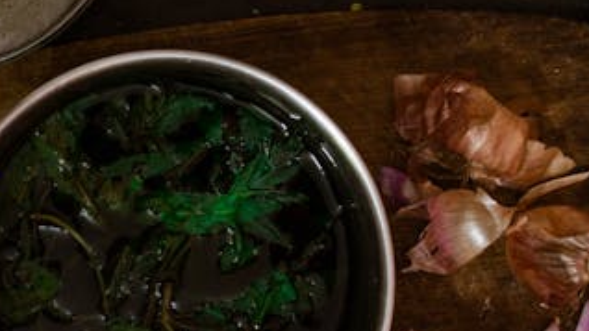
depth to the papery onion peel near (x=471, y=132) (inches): 21.4
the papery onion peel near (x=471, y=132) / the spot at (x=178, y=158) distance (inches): 4.9
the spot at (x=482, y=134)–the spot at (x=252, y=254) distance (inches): 4.4
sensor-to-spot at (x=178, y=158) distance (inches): 20.7
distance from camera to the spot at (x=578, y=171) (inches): 22.0
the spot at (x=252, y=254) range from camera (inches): 20.8
